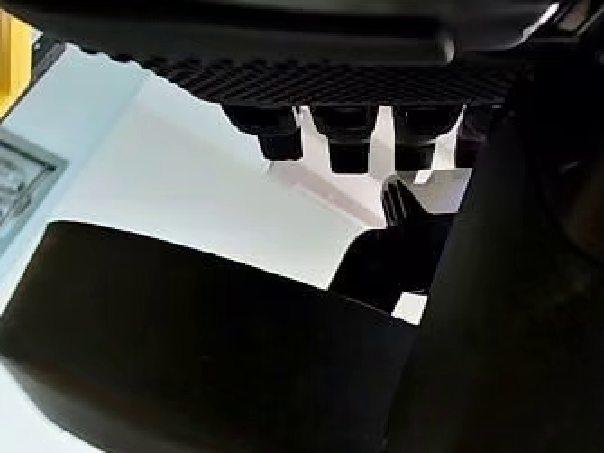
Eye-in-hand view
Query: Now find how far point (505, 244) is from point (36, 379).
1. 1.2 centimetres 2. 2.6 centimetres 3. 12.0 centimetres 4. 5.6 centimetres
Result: 3. 12.0 centimetres
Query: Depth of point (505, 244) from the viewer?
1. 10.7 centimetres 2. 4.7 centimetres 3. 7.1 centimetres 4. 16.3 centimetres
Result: 3. 7.1 centimetres
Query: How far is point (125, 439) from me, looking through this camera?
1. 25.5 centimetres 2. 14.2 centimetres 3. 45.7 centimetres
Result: 2. 14.2 centimetres
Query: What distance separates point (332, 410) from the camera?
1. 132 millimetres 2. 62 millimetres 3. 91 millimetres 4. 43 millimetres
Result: 1. 132 millimetres
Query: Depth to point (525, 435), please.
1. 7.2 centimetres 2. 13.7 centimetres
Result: 1. 7.2 centimetres
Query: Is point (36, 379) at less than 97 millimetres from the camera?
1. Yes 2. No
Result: 2. No
